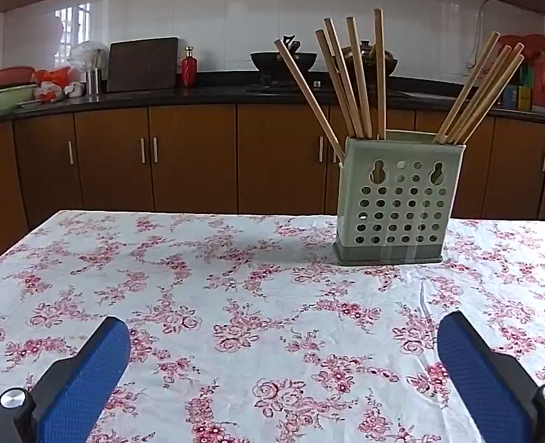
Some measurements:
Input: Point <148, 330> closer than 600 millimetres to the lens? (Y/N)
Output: Y
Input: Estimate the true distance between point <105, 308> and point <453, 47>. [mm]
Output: Around 2254 millimetres.
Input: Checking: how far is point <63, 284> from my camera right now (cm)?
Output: Depth: 34.2 centimetres.
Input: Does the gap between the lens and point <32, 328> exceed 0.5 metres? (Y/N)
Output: N
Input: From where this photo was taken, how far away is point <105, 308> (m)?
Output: 0.315 metres.
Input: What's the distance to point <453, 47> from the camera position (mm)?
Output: 1840 millimetres.
